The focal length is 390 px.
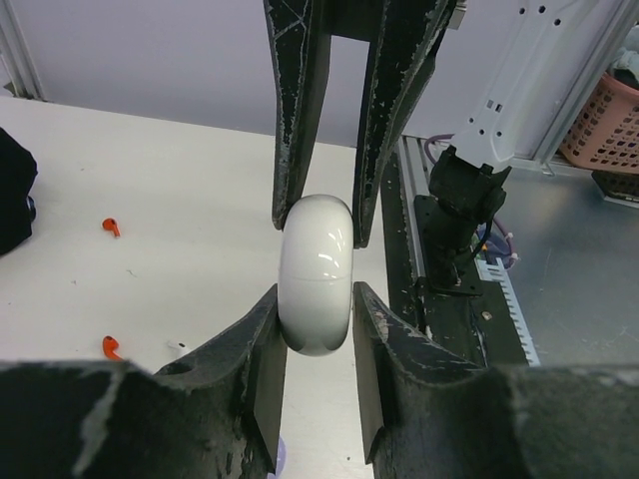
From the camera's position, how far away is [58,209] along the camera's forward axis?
1.678 feet

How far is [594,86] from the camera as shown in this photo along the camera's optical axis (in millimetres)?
683

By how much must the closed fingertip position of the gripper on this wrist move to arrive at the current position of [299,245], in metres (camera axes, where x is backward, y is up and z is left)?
(0.045, 0.017, 0.005)

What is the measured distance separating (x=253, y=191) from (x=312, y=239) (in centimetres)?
50.9

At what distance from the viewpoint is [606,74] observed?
68.6 cm

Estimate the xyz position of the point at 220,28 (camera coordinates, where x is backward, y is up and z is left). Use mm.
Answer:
(-673, 366, 184)

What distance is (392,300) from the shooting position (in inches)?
19.08

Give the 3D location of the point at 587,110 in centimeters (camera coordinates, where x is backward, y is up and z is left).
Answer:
(-73.8, 24.6, -50.2)

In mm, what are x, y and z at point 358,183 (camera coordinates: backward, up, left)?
(-111, 16, -10)

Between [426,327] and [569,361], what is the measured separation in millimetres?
168

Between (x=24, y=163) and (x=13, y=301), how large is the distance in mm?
158

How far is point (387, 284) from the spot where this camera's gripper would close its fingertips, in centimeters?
35.8

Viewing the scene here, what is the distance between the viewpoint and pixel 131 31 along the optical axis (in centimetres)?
68.3

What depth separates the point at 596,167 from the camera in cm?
77.9

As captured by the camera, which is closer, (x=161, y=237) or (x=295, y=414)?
(x=295, y=414)

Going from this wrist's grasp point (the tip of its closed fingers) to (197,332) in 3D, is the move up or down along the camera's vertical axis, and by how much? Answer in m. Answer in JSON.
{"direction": "down", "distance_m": 0.080}

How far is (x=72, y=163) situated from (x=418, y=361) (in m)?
0.66

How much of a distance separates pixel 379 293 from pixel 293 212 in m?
0.39

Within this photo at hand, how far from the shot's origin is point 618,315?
0.51m

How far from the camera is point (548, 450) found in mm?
30

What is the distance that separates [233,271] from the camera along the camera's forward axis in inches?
18.69

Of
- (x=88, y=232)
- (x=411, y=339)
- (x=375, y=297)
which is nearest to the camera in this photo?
(x=411, y=339)

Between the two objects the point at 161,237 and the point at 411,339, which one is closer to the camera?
the point at 411,339

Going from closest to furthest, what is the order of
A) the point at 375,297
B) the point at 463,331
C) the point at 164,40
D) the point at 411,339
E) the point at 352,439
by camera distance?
1. the point at 411,339
2. the point at 375,297
3. the point at 352,439
4. the point at 463,331
5. the point at 164,40

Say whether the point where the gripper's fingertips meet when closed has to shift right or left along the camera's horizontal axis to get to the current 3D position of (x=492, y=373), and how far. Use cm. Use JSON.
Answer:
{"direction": "right", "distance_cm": 1.7}

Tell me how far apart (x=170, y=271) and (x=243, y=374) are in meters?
0.43

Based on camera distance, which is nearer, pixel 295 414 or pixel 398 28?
pixel 398 28
